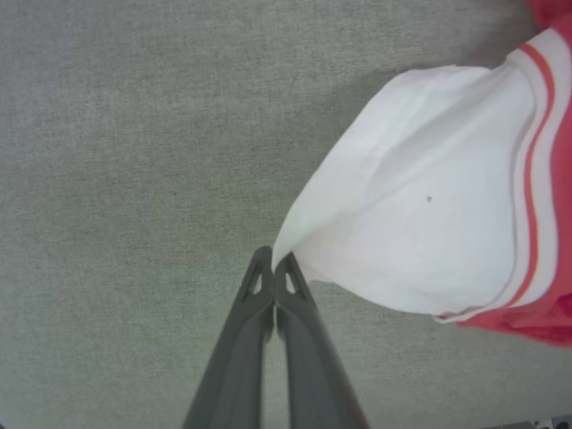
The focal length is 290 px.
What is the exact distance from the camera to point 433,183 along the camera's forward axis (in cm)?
12.5

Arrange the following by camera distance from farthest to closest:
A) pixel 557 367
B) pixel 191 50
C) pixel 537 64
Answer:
1. pixel 557 367
2. pixel 191 50
3. pixel 537 64

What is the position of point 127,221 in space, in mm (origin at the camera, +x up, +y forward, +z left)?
(-4, 157, 87)

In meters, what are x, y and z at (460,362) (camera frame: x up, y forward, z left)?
(-0.090, 0.172, -0.106)

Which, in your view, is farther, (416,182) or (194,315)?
(194,315)

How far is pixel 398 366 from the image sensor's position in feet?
0.563

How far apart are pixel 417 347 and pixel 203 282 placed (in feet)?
0.429

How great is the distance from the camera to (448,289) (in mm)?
133

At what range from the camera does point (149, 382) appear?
171 mm

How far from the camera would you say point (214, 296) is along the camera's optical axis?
0.161 meters

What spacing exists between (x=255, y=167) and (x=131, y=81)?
0.258 feet

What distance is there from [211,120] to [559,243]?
0.174 m

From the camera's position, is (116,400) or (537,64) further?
(116,400)

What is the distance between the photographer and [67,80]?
0.498 feet

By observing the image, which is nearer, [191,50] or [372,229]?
[372,229]

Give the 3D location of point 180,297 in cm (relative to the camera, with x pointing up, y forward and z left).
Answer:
(-4.7, 16.1, 5.9)

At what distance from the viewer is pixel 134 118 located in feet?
0.497

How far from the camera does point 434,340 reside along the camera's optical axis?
0.168m

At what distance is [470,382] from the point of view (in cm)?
17.4

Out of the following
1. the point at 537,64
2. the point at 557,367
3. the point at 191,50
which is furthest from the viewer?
the point at 557,367

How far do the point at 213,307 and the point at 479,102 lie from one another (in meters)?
0.162

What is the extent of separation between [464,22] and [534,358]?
19.6 centimetres
